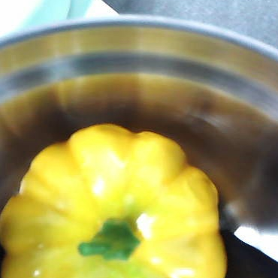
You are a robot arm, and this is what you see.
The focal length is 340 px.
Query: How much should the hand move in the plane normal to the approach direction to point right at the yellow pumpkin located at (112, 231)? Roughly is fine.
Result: 0 centimetres left; 2 centimetres up.
